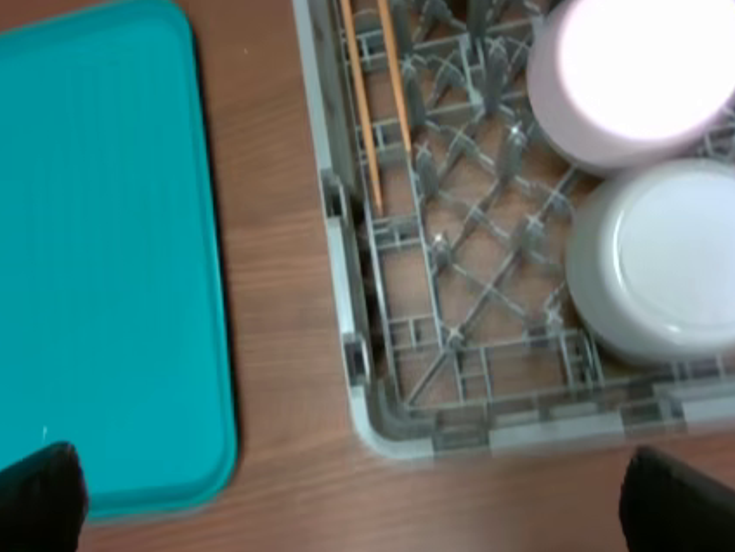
Query: Compute the depth of the surface at 588,431 in camera coordinates. Measure in cm. Digits only.
Result: 27.7
Query: How far away does the surface at 196,452 sit from the point where this was shot (cm)? Digits only.
Result: 41.9
Query: Quick one: depth of the surface at 389,141 (cm)? Digits only.
Result: 41.4
Query: Distance of the surface at 148,528 from the lens (cm)? Digits only.
Result: 42.0
Query: what depth is the surface at 380,98 at
Measure in cm. Digits only.
Result: 41.8
